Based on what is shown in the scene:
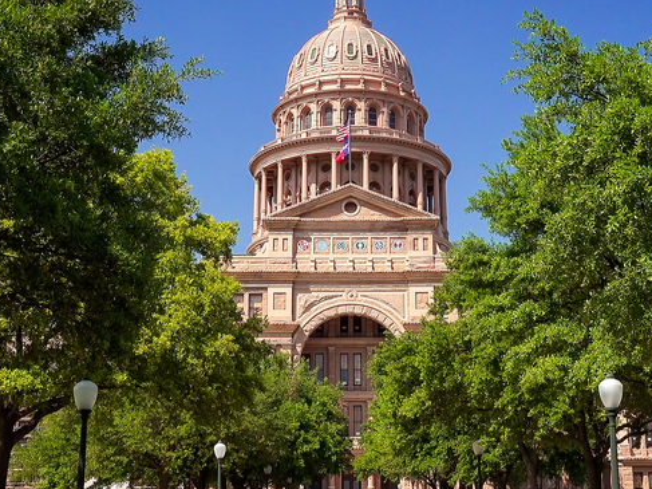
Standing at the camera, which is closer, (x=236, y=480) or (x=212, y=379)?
(x=212, y=379)

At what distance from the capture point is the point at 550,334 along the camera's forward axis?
2124cm

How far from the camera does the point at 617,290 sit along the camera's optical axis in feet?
55.3

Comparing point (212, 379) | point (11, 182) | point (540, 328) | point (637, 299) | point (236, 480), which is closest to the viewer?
point (11, 182)

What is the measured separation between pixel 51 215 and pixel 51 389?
10.1m

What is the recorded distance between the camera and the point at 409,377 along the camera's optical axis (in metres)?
38.6

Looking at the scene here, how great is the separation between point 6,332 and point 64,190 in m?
9.72

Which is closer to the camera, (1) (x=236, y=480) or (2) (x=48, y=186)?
(2) (x=48, y=186)

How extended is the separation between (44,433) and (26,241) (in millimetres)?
41619

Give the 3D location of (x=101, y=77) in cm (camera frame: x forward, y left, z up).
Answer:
(1825, 417, 311)

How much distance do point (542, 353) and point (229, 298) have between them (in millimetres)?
12290

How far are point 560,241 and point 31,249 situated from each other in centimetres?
946

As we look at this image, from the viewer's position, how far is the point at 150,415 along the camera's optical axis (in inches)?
1699

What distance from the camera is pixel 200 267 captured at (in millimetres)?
31324

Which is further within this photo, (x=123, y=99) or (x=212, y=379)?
(x=212, y=379)

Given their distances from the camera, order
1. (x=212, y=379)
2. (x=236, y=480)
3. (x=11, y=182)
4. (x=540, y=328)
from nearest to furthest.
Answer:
1. (x=11, y=182)
2. (x=540, y=328)
3. (x=212, y=379)
4. (x=236, y=480)

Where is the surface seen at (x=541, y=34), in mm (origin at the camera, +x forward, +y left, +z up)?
(19596, -4359, 4248)

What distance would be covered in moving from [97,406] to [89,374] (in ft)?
24.0

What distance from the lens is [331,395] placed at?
6743cm

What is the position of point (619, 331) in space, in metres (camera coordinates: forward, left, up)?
(18.04, -5.44, -1.61)

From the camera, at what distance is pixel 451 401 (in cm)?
3581

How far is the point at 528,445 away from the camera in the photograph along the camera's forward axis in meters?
39.9

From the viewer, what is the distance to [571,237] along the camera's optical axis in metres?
17.5
